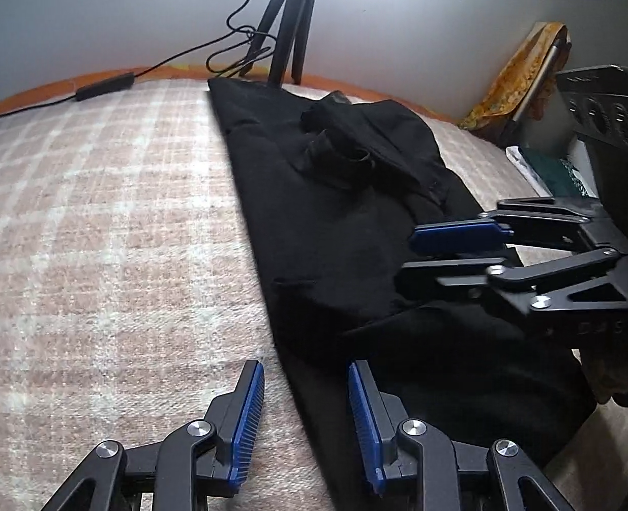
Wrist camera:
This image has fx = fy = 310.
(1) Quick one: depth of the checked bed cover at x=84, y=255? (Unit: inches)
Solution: 5.3 inches.
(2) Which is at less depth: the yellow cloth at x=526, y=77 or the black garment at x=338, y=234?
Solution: The black garment.
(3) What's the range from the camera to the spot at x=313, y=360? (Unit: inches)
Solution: 5.0 inches.
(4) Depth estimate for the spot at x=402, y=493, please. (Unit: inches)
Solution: 2.3 inches.
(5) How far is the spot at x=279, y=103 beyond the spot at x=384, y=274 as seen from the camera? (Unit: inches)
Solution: 4.0 inches.
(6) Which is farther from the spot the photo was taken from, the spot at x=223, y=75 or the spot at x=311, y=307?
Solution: The spot at x=223, y=75.
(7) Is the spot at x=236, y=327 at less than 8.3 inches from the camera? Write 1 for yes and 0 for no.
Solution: 1
